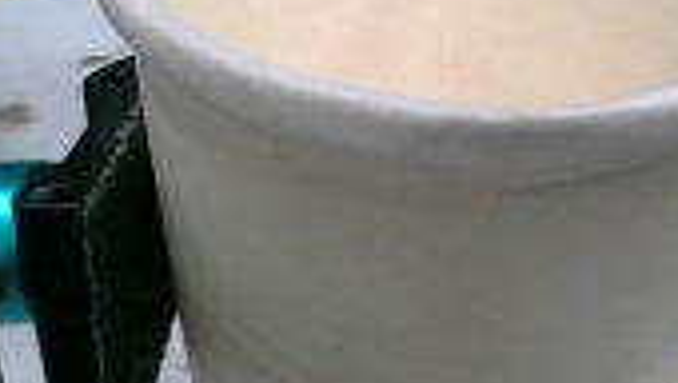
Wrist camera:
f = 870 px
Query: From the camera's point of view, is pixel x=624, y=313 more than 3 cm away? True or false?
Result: True.
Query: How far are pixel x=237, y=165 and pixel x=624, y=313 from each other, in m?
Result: 0.031 m.
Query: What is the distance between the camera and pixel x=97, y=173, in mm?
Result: 78 mm.
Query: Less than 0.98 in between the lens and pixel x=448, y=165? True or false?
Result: False.
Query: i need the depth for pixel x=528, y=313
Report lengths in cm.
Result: 6.2 cm.
